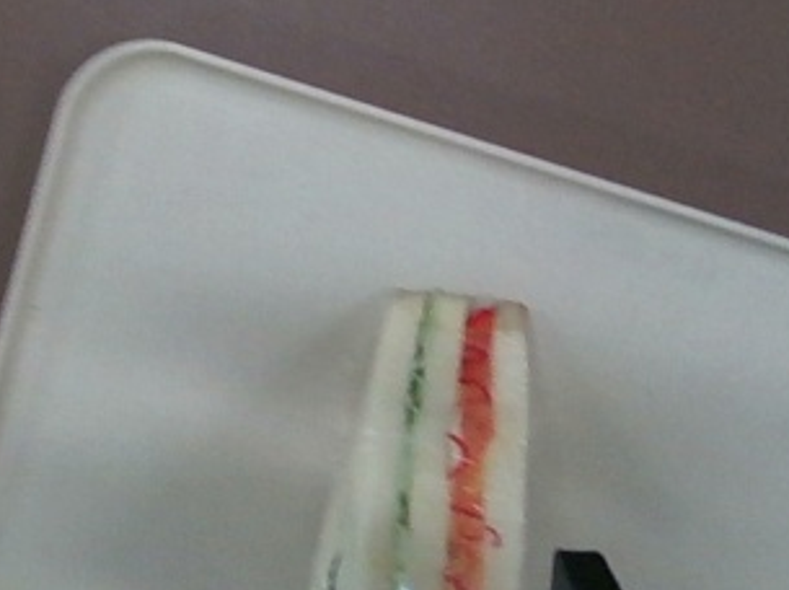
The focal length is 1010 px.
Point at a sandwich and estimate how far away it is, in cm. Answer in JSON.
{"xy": [430, 568], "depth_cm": 30.0}
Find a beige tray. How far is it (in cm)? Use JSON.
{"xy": [746, 412], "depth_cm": 35.5}
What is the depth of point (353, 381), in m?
0.360
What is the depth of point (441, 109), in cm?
34.8
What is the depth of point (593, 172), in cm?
34.8
